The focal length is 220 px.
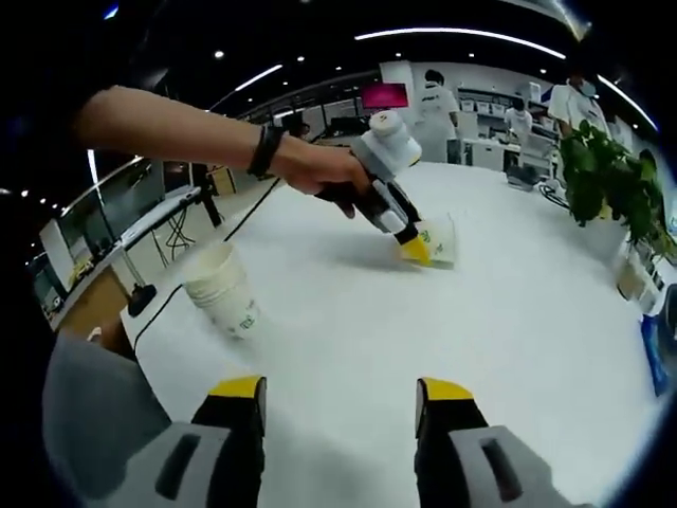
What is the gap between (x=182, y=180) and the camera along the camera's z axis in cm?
49.0

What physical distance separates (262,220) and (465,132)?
105.23 inches

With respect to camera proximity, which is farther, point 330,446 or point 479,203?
point 479,203

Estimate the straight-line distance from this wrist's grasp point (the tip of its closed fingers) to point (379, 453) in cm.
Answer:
10.3

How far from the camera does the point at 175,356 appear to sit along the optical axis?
9.96 inches

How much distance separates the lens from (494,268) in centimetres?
29.2

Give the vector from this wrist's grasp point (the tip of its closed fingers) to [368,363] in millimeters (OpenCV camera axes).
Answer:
(19, 41, 90)

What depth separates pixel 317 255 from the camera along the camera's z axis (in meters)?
0.399

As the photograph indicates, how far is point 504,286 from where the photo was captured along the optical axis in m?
0.260

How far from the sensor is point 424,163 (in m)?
0.900

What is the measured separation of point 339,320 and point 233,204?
4055 mm

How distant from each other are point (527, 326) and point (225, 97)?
5.585m

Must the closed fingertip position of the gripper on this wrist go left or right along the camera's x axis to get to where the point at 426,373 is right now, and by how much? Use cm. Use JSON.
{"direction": "right", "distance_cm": 7.6}

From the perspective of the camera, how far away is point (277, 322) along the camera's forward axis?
0.285 m

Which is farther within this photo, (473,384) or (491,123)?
(491,123)

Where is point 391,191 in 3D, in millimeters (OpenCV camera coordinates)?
(80, -123, 321)

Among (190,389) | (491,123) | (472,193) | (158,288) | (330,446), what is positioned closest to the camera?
(330,446)

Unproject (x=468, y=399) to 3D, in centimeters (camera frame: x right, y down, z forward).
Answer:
(5.5, 5.5, 7.3)

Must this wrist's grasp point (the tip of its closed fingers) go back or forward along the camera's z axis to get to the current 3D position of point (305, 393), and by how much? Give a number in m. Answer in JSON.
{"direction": "forward", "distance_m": 0.073}

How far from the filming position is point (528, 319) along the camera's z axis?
0.206m

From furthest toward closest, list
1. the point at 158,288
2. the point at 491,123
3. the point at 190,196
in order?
1. the point at 491,123
2. the point at 190,196
3. the point at 158,288

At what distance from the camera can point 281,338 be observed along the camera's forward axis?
263mm

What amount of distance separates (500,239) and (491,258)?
8.1 centimetres

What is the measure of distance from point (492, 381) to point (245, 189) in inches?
198.02

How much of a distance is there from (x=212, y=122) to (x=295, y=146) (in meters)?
0.112

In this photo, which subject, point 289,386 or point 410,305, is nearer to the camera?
point 289,386

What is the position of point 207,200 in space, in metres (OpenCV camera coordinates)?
(-0.461, -0.247, 0.652)
